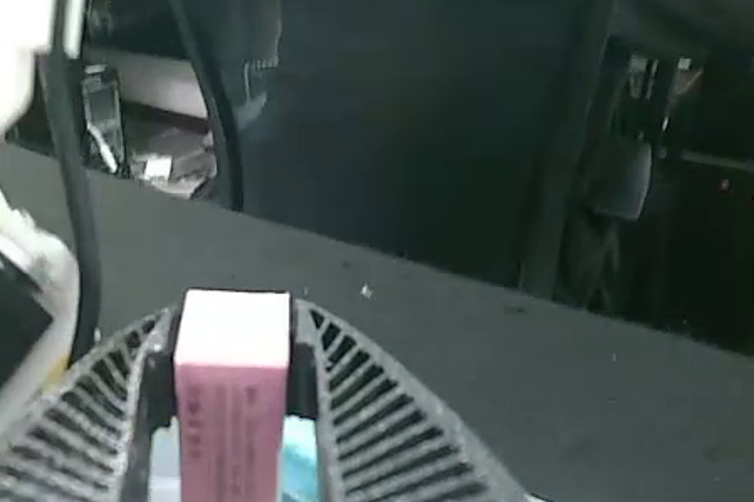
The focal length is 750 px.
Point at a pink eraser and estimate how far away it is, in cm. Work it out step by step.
Pixel: (229, 475)
Endpoints: (179, 446), (278, 451)
Apparent size = sqrt((278 - 179)**2 + (451 - 446)**2) = 99 px
Actual size ~ 1.6 cm
Distance from the camera = focal length * actual size / apparent size = 750 * 1.6 / 99 = 12.1 cm
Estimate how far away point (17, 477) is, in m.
0.086
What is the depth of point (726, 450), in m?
0.336
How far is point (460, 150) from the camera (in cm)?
72.3
